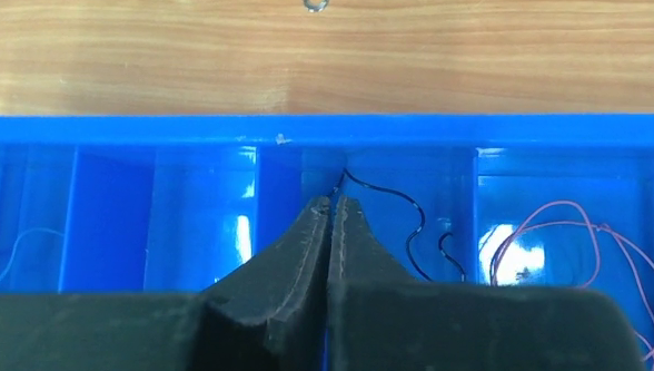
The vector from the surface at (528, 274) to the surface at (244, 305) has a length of 0.178 m.
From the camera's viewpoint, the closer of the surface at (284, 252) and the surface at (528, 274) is the surface at (284, 252).
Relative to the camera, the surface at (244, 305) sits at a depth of 0.072 m.
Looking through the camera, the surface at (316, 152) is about 0.171 m away.
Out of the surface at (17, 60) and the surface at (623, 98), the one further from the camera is the surface at (17, 60).
